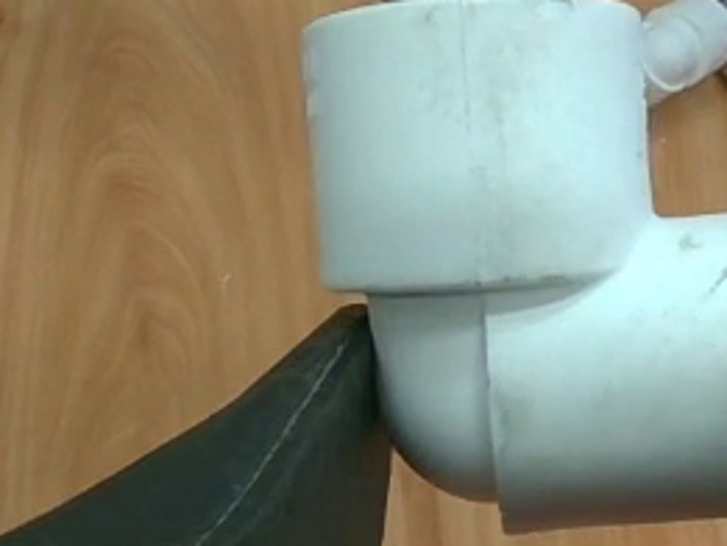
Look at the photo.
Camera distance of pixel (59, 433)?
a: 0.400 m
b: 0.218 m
a
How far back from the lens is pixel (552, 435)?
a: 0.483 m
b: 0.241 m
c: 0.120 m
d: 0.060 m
c
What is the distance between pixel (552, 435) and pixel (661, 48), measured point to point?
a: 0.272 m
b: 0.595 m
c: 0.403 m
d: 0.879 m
c
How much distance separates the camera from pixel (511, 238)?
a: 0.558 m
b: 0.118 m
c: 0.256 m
b
